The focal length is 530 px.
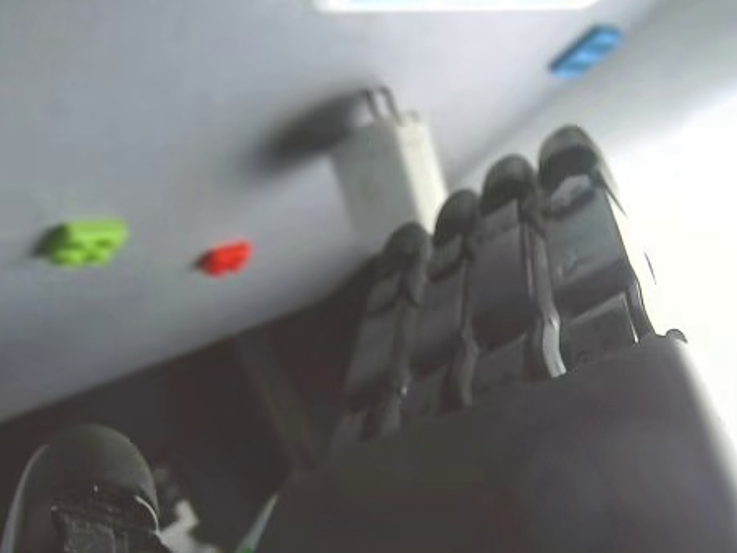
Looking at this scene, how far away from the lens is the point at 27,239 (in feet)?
0.884

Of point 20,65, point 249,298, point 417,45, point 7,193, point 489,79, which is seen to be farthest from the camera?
point 249,298

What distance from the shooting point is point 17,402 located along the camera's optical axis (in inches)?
20.03

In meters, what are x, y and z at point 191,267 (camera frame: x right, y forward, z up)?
(-0.135, 0.420, 0.006)

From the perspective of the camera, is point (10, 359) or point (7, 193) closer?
point (7, 193)

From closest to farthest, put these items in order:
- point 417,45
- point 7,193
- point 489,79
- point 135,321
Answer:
point 7,193 → point 417,45 → point 489,79 → point 135,321

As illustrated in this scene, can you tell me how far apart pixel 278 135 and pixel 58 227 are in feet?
0.393

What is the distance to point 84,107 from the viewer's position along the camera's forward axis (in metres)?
0.211

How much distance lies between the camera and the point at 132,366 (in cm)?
60.6

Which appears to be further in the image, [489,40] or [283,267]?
[283,267]

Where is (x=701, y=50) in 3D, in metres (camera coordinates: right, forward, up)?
(0.291, 0.468, 0.198)

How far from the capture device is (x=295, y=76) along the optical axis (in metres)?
0.261

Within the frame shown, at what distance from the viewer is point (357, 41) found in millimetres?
262

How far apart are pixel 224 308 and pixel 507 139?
340mm

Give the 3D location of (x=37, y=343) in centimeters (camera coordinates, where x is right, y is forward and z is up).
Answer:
(-24.2, 40.1, -5.0)

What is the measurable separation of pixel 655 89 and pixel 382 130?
0.346 metres

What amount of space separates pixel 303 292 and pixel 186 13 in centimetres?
52.1

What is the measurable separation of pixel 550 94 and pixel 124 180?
1.189ft

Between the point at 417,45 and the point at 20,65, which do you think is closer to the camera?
the point at 20,65

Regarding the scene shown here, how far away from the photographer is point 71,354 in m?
0.467

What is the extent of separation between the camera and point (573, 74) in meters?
0.451

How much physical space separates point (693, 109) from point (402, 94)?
1.196 feet

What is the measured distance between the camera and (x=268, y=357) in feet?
2.705
